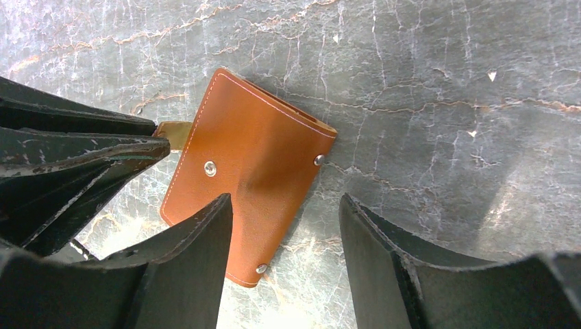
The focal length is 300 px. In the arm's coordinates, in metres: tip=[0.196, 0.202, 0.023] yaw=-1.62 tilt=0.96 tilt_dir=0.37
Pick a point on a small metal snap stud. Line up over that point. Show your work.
Small metal snap stud: at (210, 166)
Spot straight below the gripper: (290, 197)
Gap right in the picture ≈ -0.048 m
Gap up in the picture ≈ 0.016 m
Picture right, in the arm's axes = (cos(yaw), sin(yaw)) = (cos(-1.62), sin(-1.62)) = (-0.049, -0.999)
Picture up, in the arm's axes = (-sin(yaw), cos(yaw)) = (0.999, -0.049)
Move = gap right * picture right + gap up * picture up = -0.048 * (-0.049, -0.999) + 0.016 * (0.999, -0.049) = (0.018, 0.047) m
Goal = tip + move = (0.196, 0.202) + (0.018, 0.047) = (0.214, 0.249) m
Distance to move = sqrt(0.018^2 + 0.047^2) = 0.050 m
Lined up before the move (within 0.02 m)? 0.050 >= 0.02, so no
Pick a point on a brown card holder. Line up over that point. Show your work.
Brown card holder: at (257, 142)
Spot straight below the gripper: (290, 197)
Gap right in the picture ≈ -0.016 m
Gap up in the picture ≈ 0.029 m
Picture right, in the arm's axes = (cos(yaw), sin(yaw)) = (cos(-1.62), sin(-1.62)) = (-0.049, -0.999)
Picture up, in the arm's axes = (-sin(yaw), cos(yaw)) = (0.999, -0.049)
Move = gap right * picture right + gap up * picture up = -0.016 * (-0.049, -0.999) + 0.029 * (0.999, -0.049) = (0.030, 0.015) m
Goal = tip + move = (0.196, 0.202) + (0.030, 0.015) = (0.226, 0.217) m
Distance to move = sqrt(0.030^2 + 0.015^2) = 0.034 m
Lined up before the move (within 0.02 m)? 0.034 >= 0.02, so no
